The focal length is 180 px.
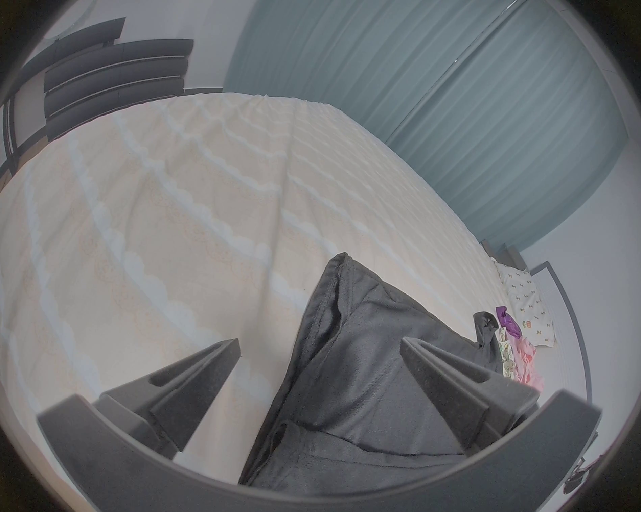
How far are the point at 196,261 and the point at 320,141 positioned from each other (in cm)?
40.8

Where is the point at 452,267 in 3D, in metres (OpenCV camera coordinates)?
(0.348, 0.030, 0.398)

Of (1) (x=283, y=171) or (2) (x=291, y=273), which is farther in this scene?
(1) (x=283, y=171)

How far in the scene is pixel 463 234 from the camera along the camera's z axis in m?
0.775

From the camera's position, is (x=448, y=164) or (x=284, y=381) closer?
(x=284, y=381)

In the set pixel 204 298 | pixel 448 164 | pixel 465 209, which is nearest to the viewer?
pixel 204 298

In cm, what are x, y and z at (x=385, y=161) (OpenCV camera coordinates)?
(25.5, -37.2, 61.7)

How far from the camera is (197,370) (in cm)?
5.4

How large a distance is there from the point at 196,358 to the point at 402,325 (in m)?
0.194

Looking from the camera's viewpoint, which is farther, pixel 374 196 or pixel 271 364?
pixel 374 196

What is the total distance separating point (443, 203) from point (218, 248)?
1.153 meters

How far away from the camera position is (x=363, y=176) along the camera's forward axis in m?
0.382

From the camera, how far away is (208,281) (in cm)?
11.9

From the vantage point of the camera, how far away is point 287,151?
0.885 feet

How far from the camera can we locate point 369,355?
0.471 ft

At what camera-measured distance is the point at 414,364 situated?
7.3 centimetres

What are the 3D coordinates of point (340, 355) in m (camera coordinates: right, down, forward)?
(0.016, 0.082, 0.133)

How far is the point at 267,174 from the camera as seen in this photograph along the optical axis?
0.216m

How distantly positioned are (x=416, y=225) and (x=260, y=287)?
399 mm

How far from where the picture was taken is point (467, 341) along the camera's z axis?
250 millimetres

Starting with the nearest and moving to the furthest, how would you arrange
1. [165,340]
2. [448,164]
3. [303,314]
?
[165,340] < [303,314] < [448,164]

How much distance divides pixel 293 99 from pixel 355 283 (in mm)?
719

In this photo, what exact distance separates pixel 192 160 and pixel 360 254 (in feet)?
0.786
